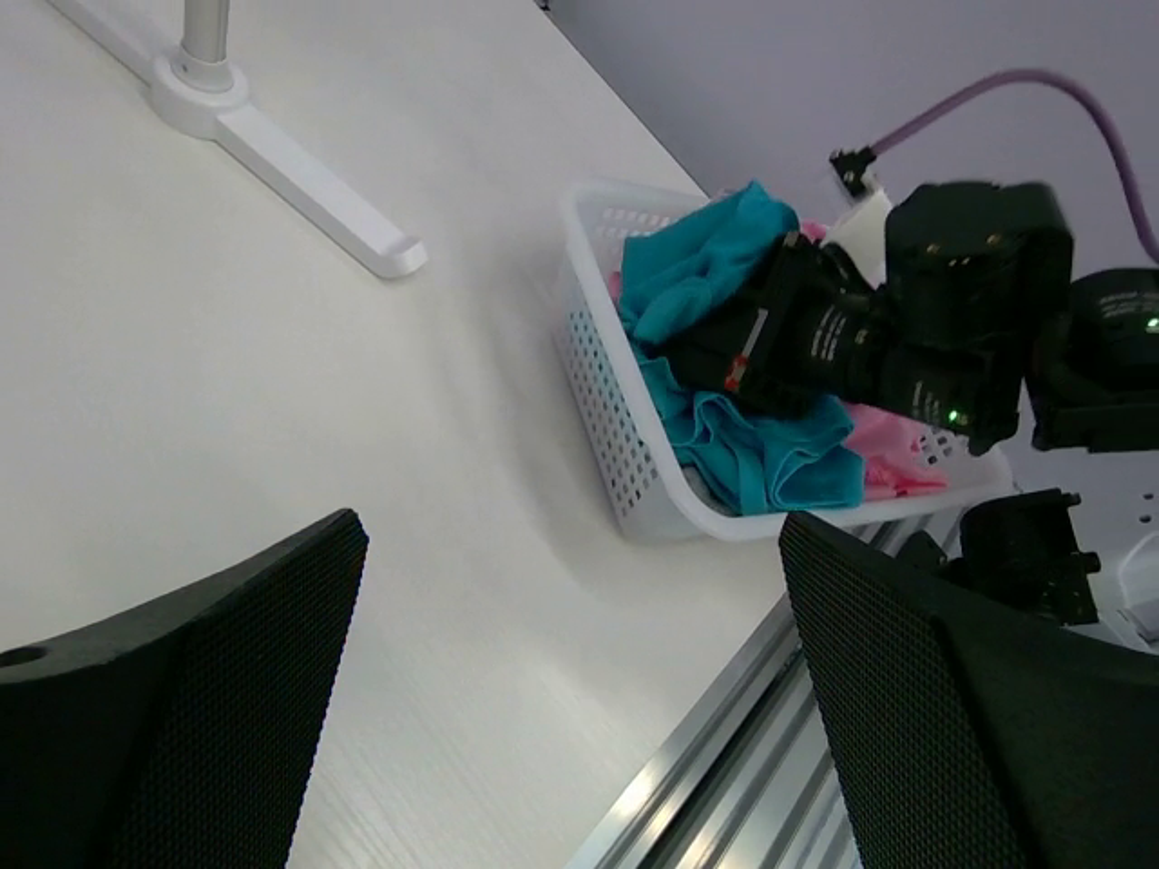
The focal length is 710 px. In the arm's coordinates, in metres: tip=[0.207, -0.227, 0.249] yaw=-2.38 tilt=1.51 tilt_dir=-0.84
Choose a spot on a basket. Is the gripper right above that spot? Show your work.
Basket: pixel (658, 506)
Where the gripper would land: (334, 757)
Offset right in the image ≈ 0.135 m
Offset up in the image ≈ 0.133 m
Image right, in the arm's axes = (cos(yaw), sin(yaw)) = (cos(-2.38), sin(-2.38)) = (-0.724, -0.690)
Image up, in the arm's axes = (-sin(yaw), cos(yaw)) = (0.690, -0.724)
Move = offset right * image right + offset up * image up = 0.135 * (-0.724, -0.690) + 0.133 * (0.690, -0.724) = (-0.006, -0.189) m
Goal = tip + move = (0.207, -0.227) + (-0.006, -0.189) = (0.201, -0.416) m
Distance to move = sqrt((-0.006)^2 + (-0.189)^2) = 0.189 m
Lined up (within 0.02 m)? 0.189 >= 0.02, so no
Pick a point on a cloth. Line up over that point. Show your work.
Cloth: pixel (763, 462)
Where the gripper would land: (334, 757)
Offset right in the image ≈ 0.195 m
Offset up in the image ≈ 0.167 m
Image right, in the arm's axes = (cos(yaw), sin(yaw)) = (cos(-2.38), sin(-2.38)) = (-0.724, -0.690)
Image up, in the arm's axes = (-sin(yaw), cos(yaw)) = (0.690, -0.724)
Move = offset right * image right + offset up * image up = 0.195 * (-0.724, -0.690) + 0.167 * (0.690, -0.724) = (-0.026, -0.255) m
Goal = tip + move = (0.207, -0.227) + (-0.026, -0.255) = (0.181, -0.482) m
Distance to move = sqrt((-0.026)^2 + (-0.255)^2) = 0.256 m
Lined up to begin with (within 0.02 m)? 0.256 >= 0.02, so no
